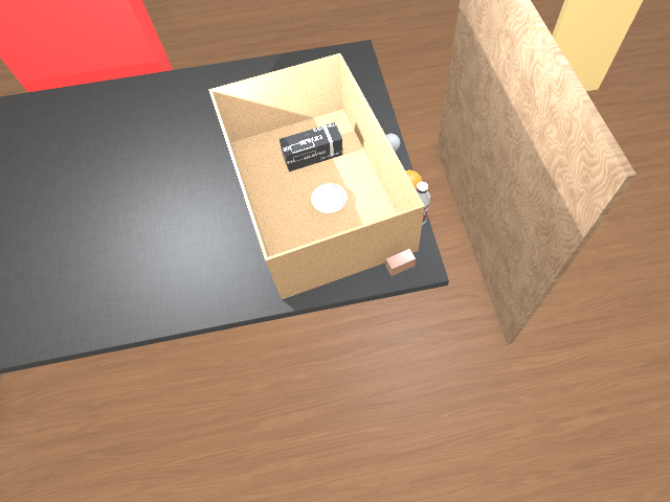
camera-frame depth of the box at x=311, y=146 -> about 4.8ft
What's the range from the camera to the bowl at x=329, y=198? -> about 4.8ft
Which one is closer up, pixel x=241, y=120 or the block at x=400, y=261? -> the block at x=400, y=261
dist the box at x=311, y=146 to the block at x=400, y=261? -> about 1.5ft
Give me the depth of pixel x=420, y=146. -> about 8.1ft
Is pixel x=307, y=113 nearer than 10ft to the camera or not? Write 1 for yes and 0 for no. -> 1
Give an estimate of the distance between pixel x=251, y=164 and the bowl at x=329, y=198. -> about 0.9ft
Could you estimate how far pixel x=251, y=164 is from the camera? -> about 5.1ft
